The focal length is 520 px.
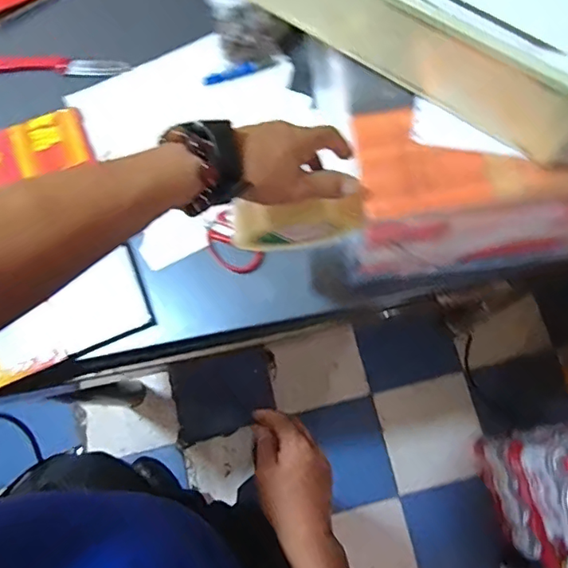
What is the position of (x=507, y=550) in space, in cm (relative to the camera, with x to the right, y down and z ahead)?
(51.3, 60.8, 121.8)

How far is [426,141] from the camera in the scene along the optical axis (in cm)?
44.9

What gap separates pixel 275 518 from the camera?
46.8 cm

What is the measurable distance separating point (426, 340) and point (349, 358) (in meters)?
0.205

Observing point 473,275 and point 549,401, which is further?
point 549,401

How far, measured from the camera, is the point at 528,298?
1338 mm

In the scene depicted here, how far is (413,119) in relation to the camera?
44.9 cm

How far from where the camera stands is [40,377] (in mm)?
631

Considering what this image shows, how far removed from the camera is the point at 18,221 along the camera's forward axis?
0.936 feet

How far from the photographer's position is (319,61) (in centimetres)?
69.3

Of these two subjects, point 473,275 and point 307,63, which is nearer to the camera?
point 473,275

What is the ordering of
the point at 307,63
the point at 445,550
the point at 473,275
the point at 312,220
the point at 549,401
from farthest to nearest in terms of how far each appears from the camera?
1. the point at 549,401
2. the point at 445,550
3. the point at 307,63
4. the point at 473,275
5. the point at 312,220

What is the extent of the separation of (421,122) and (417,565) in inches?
43.16

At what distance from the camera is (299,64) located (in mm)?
710

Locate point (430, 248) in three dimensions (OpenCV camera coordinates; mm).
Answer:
(147, -36, 515)

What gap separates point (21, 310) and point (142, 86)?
50.1 centimetres

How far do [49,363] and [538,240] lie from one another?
56.9cm

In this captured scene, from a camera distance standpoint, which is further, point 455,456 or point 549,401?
point 549,401

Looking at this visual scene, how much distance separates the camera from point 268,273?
75.8 cm

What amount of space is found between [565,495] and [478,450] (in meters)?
0.345

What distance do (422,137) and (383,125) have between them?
36 millimetres

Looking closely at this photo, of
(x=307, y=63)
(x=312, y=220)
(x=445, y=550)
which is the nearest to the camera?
(x=312, y=220)

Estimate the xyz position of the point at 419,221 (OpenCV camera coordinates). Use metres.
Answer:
(0.120, -0.056, 0.453)
